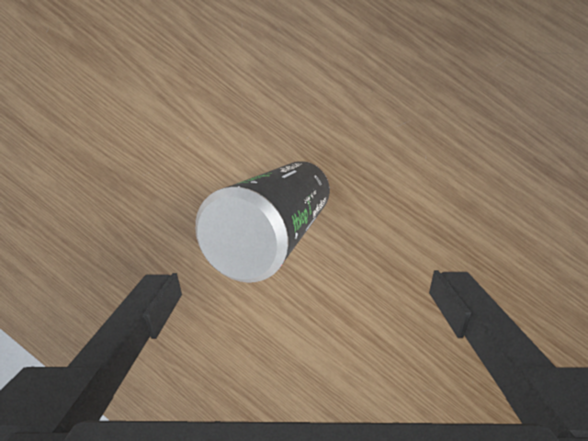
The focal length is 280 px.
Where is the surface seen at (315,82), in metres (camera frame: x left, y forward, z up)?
(-0.018, 0.234, 0.116)

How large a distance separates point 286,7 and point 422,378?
1.207 ft

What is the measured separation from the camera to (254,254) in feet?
0.467

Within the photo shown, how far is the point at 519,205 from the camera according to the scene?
219mm

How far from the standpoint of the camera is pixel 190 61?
10.21 inches

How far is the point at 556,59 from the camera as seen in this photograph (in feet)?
0.615

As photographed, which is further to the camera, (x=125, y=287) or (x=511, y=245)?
(x=125, y=287)

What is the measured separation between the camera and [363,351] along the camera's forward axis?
300 millimetres

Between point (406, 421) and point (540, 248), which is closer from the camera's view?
point (540, 248)

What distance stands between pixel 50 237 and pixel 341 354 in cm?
42.1

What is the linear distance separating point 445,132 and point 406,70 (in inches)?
2.22

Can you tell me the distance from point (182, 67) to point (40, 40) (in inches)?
6.94

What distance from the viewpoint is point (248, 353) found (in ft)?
1.146

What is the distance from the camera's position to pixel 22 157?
1.182 feet

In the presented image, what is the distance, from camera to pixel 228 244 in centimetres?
14.5

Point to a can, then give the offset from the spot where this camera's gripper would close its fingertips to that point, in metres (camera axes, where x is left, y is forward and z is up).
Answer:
(260, 220), offset (0.020, 0.013, 0.027)

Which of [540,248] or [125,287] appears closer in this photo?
[540,248]

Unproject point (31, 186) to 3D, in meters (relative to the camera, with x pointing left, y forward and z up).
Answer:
(0.349, 0.372, 0.045)
